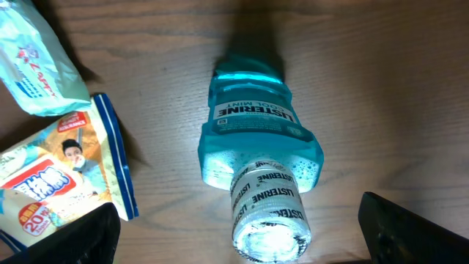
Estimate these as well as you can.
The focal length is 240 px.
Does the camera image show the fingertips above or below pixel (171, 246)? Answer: above
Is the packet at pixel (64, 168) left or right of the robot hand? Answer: left
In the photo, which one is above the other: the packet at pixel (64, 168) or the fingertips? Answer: the packet at pixel (64, 168)
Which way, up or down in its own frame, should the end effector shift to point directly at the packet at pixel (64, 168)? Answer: down
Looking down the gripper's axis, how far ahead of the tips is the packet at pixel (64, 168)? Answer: 13.5cm
